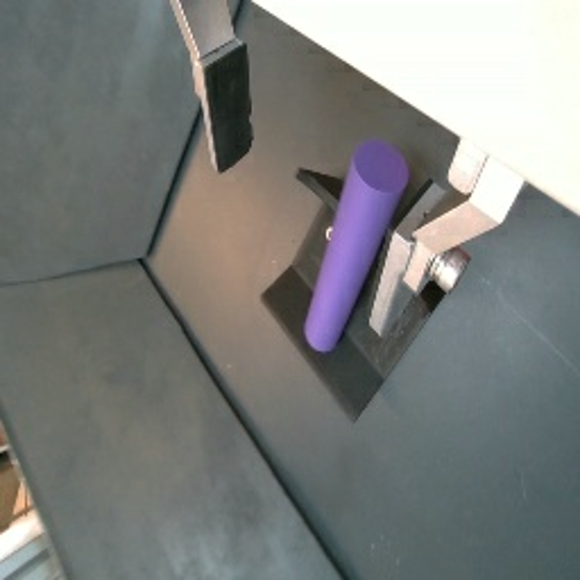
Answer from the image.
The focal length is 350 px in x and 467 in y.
How far away does pixel [241, 388] sit from the point where this was shot (centimetres)? Pixel [241, 388] sits about 40.7 centimeters away.
Estimate, in the real 3D scene, the distance from the dark fixture near [340, 374] to the long purple cylinder near [352, 245]. (in centimetres) It comes to 11.8 centimeters.
I need to know if the dark fixture near [340, 374] is closer than 80 centimeters to the camera. Answer yes or no. yes
From where this photo was taken, how far away is pixel [166, 325] (centimetres)? Roughly 44.2 centimeters from the viewpoint.
How far is pixel [78, 130] from me, looking through this camera (centimetres)? That's 38.9 centimeters.
What is the depth value of pixel [436, 395] (centimetres)? I'd estimate 29.6 centimeters.
I want to know how far pixel [223, 506] is from pixel [166, 325]. (in centimetres) Approximately 17.6 centimeters.
